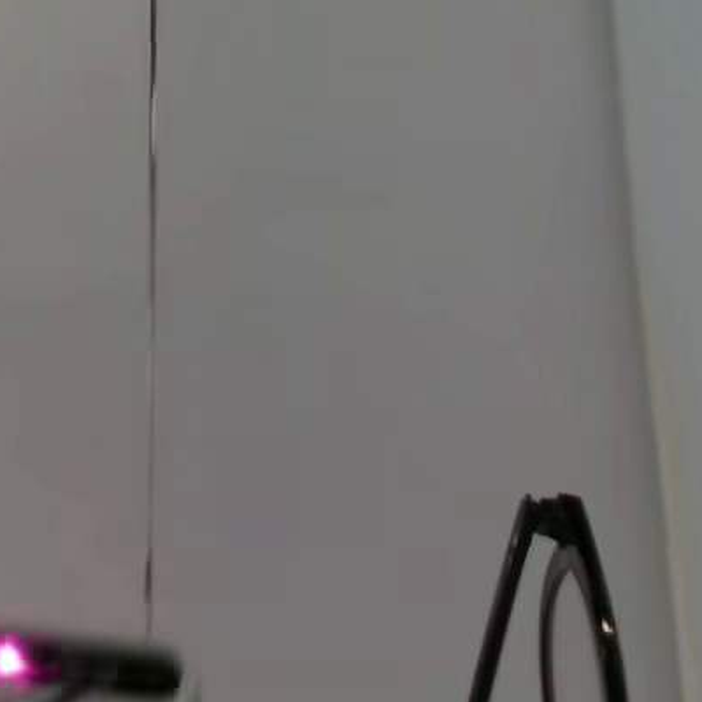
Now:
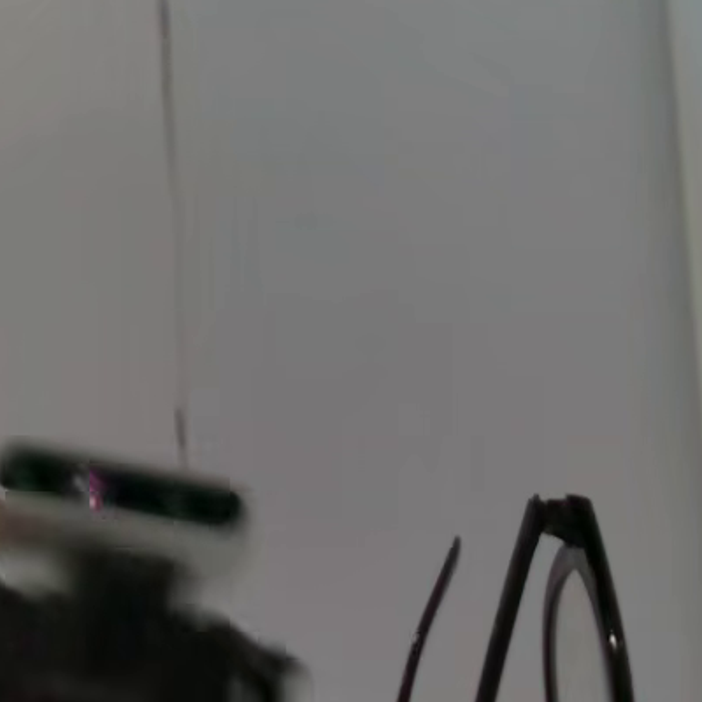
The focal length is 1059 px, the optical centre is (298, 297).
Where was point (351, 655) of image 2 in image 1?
out of view
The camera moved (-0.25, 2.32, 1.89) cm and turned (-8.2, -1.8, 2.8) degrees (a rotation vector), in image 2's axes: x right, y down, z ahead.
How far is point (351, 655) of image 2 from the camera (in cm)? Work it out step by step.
Same point in image 1: out of view, so can't triangulate
Depth: about 59.5 cm
